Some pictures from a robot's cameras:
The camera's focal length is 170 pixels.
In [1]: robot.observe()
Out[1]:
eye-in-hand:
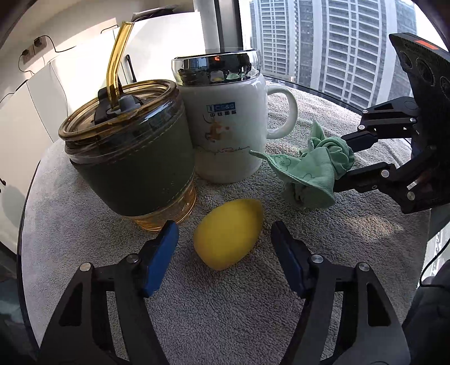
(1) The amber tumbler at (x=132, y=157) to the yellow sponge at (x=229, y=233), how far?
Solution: About 7.0 centimetres.
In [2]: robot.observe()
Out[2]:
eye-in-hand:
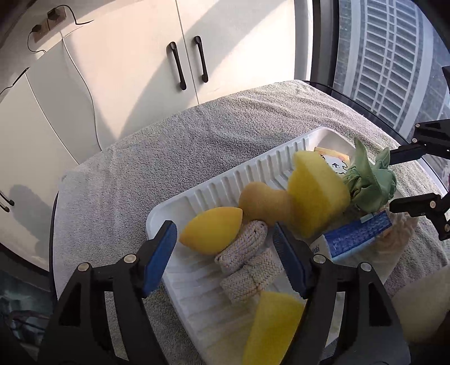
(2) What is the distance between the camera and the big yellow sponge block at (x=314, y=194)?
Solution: About 13.0 centimetres.
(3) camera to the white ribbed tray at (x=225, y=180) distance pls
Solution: About 18.5 centimetres.
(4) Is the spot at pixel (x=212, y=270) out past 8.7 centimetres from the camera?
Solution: Yes.
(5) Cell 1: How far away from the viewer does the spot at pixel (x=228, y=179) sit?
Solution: About 17.0 centimetres.
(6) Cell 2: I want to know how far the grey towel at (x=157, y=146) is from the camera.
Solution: About 28.1 centimetres.
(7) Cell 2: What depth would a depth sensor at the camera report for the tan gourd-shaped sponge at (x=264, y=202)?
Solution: About 15.1 centimetres.
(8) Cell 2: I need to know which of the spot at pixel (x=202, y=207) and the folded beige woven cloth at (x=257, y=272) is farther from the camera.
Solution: The spot at pixel (x=202, y=207).
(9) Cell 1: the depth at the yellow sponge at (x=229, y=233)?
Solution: About 10.2 centimetres.
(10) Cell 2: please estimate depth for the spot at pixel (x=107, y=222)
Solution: About 19.5 centimetres.
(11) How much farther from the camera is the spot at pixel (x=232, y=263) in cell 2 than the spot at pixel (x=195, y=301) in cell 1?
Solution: 3.3 centimetres.
